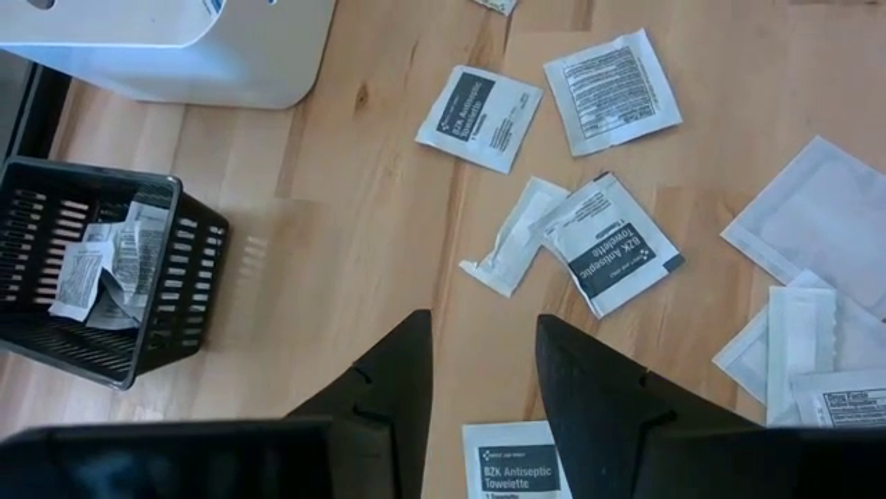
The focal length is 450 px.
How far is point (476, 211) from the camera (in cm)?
23.7
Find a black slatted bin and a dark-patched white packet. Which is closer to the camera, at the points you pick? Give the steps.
Black slatted bin: pixel (60, 196), depth ≈ 30.4 cm
Dark-patched white packet: pixel (604, 237), depth ≈ 21.4 cm
Compare the depths: 21.4 < 30.4
Closer to the camera: dark-patched white packet
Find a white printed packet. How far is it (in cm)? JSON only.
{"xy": [613, 96], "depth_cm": 22.1}
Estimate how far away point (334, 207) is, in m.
0.265
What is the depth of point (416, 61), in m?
0.264
